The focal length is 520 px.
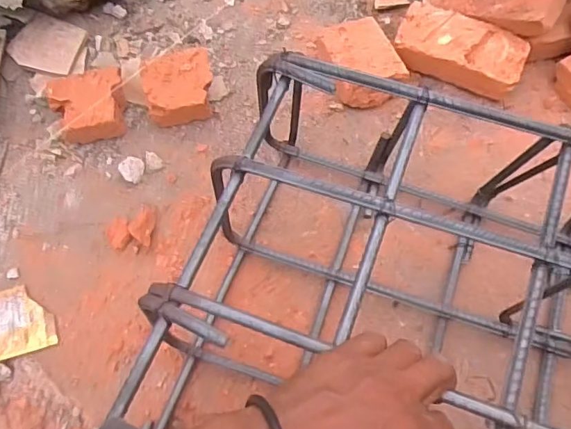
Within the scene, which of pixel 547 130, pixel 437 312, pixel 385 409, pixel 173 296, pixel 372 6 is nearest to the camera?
pixel 385 409

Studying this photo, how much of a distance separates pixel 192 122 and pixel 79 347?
0.949ft

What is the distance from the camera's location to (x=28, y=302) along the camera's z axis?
21.53 inches

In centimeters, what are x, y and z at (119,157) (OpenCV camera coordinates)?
(-20.1, -6.9, 61.9)

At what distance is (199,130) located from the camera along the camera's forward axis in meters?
0.641

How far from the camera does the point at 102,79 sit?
1.976 feet

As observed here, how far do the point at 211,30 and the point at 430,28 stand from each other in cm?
28.8

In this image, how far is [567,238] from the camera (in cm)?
59.5

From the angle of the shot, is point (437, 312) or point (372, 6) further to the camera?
point (372, 6)

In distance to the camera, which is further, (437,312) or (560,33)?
(560,33)

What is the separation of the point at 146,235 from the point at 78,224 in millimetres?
88

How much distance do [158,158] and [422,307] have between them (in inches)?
13.58

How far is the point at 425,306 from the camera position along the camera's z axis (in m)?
0.571

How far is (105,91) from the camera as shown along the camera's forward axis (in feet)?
1.963

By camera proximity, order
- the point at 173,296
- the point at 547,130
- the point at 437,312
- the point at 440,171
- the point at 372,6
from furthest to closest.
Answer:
the point at 372,6 > the point at 440,171 > the point at 437,312 > the point at 547,130 > the point at 173,296

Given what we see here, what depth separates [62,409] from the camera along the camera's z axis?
0.519m

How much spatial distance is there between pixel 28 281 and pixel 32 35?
324mm

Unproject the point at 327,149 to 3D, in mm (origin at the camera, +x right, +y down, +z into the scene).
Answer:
(52, -80, 647)

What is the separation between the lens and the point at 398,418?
0.965ft

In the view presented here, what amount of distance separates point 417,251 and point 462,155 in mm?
148

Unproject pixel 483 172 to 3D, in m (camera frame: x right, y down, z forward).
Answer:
(0.240, -0.052, 0.646)

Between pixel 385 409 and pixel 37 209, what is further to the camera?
pixel 37 209

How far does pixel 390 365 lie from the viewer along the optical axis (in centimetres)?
32.1
